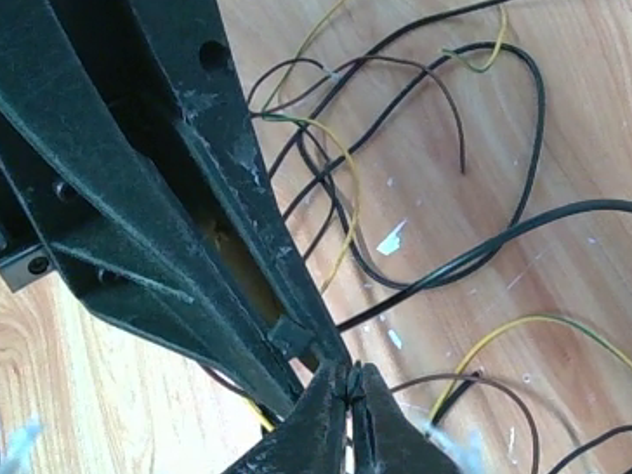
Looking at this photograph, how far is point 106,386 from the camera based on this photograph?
0.325 meters

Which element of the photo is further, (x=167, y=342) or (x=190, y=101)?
(x=167, y=342)

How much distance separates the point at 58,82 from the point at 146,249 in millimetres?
38

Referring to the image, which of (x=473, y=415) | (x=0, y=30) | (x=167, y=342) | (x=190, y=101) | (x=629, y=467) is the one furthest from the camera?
(x=473, y=415)

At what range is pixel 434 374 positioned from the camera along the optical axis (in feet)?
0.832

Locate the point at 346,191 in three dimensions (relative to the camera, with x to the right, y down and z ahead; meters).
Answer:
(0.014, -0.020, 0.305)

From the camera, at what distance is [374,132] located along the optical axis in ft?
1.017

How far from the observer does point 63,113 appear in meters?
0.138

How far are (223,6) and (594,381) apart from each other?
28.5 centimetres

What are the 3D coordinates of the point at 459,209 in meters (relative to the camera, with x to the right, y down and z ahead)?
(0.059, -0.011, 0.276)

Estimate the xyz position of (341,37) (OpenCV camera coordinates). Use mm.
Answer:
(13, -98, 341)

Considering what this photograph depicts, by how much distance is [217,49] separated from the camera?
15.8 cm

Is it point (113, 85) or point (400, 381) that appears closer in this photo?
point (113, 85)

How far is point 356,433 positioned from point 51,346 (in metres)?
0.289

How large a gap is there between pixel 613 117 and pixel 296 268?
16.7cm

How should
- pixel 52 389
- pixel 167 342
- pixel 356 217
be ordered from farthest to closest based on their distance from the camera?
1. pixel 52 389
2. pixel 356 217
3. pixel 167 342

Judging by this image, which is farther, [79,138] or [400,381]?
[400,381]

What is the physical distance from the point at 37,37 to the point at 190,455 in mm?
205

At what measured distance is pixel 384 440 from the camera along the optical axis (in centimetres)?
9.6

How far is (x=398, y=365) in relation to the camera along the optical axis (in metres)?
0.262

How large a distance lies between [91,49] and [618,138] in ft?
0.642

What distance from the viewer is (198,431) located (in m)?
0.292

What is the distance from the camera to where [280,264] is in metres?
0.157
